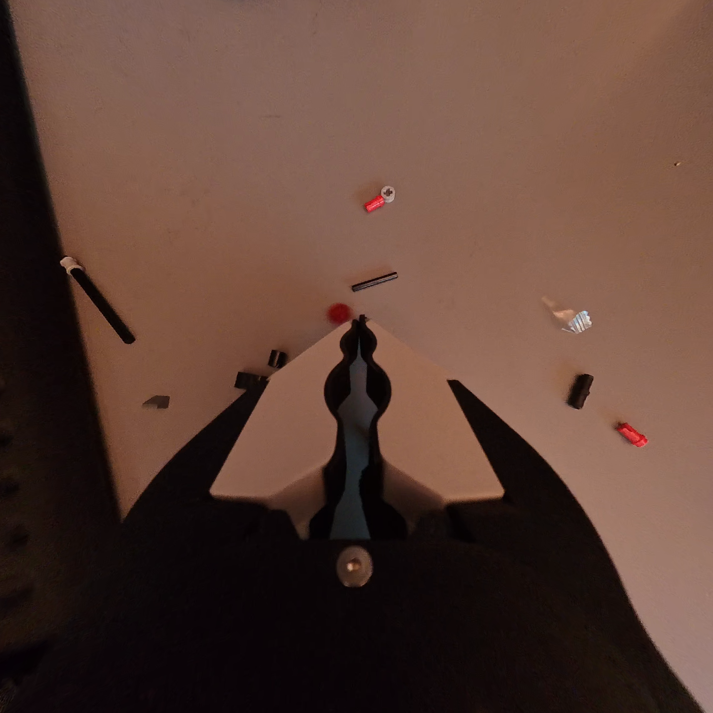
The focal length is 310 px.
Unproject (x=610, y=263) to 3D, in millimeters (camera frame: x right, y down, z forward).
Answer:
(125, -46, 151)

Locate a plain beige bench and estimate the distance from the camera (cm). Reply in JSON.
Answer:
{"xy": [508, 142], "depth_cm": 16.5}

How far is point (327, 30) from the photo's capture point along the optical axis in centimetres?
18.6

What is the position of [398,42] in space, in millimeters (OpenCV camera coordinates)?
(25, -186, 180)

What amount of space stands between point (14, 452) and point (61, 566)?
0.054 m

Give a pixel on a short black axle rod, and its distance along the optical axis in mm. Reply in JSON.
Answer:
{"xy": [374, 281], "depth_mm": 157}

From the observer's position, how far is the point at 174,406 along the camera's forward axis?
0.515 ft

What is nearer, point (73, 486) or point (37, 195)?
point (73, 486)

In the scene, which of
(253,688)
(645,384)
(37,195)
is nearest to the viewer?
(253,688)

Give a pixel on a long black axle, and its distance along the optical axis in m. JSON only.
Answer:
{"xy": [99, 301], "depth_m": 0.164}

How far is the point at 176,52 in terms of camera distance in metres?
0.192

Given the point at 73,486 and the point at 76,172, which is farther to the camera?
the point at 76,172

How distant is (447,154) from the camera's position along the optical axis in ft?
0.548

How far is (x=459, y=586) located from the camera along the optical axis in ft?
0.156

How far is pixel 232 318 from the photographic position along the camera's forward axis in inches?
6.39

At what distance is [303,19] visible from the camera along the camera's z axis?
7.41 inches

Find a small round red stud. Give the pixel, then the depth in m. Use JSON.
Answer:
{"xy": [339, 313], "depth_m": 0.157}

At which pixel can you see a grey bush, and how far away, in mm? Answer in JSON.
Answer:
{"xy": [388, 194], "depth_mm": 166}

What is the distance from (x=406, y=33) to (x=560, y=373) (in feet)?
0.701

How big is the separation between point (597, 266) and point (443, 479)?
0.487 ft

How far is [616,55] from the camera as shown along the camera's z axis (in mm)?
167

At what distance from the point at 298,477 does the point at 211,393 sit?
108 millimetres
